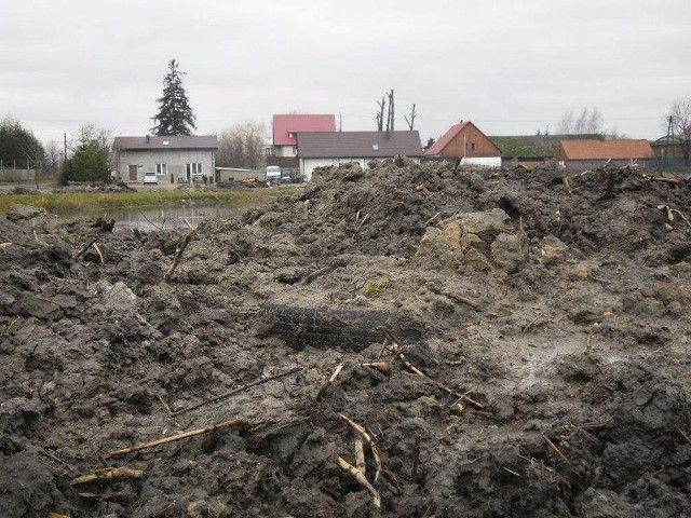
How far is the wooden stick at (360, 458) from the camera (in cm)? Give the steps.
Edge pixels: (359, 437), (362, 474)
Actual size ≈ 22.0 cm
Apparent size = √((362 − 359)² + (474 − 437)²) = 37 px
Focal length ≈ 800 px
Depth = focal length × actual size ÷ apparent size = 800 × 22.0 ÷ 37 = 475.7 cm
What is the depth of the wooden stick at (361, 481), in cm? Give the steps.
Edge pixels: (338, 456), (381, 504)
Actual size ≈ 36.6 cm
Apparent size = √((381 − 338)² + (504 − 456)²) = 64 px
Depth = focal length × actual size ÷ apparent size = 800 × 36.6 ÷ 64 = 457.5 cm
